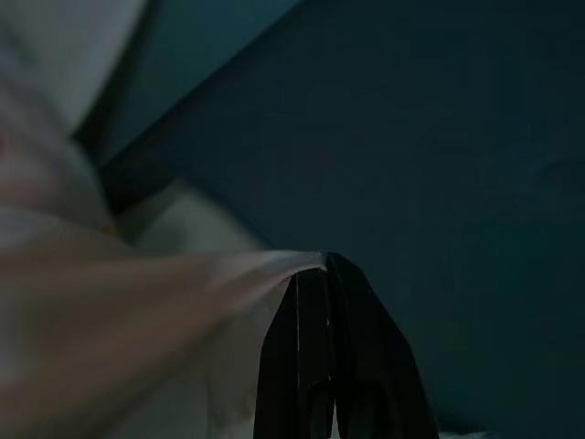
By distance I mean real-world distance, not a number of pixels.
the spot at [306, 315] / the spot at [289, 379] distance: 1.4 cm.
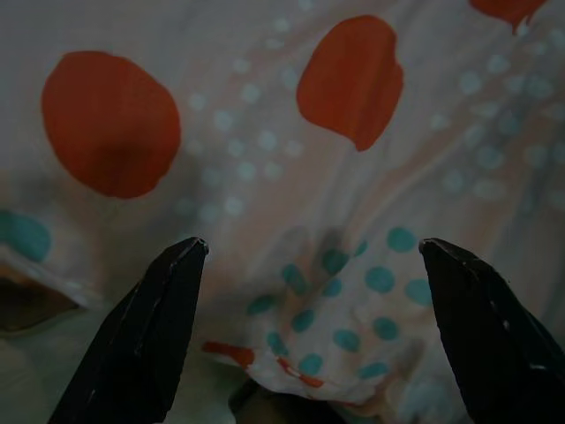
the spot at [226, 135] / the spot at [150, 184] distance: 3.8 cm.
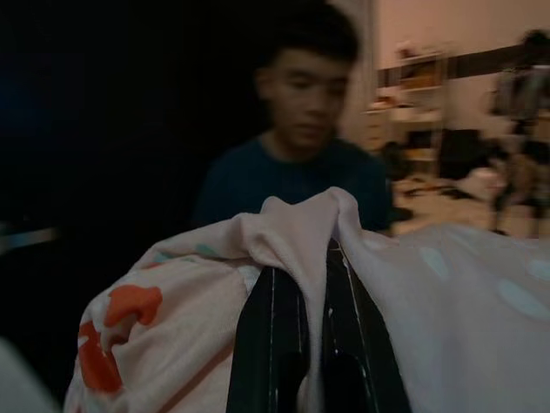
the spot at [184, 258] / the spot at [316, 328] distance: 7.6 cm.
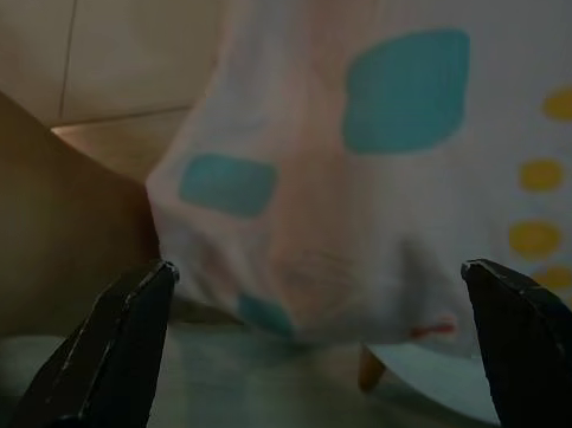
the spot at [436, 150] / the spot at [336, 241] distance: 4.8 cm.
